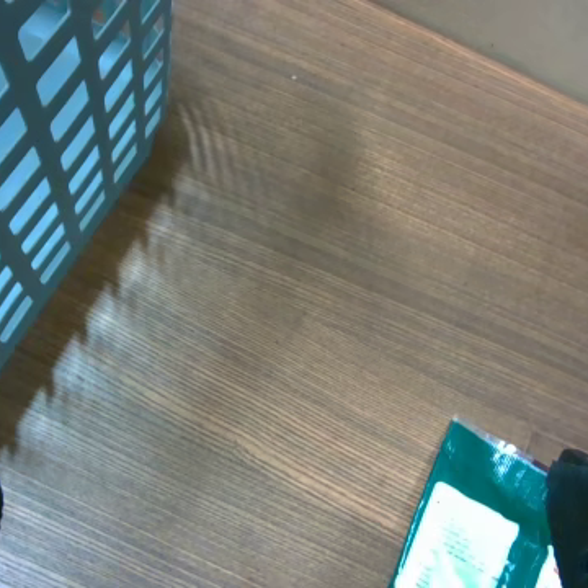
offset fingertips→the green packet, gripper frame, all three axes
(Unit: centimeters) A rough figure will do.
Right by 11cm / down by 19cm / forward by 14cm.
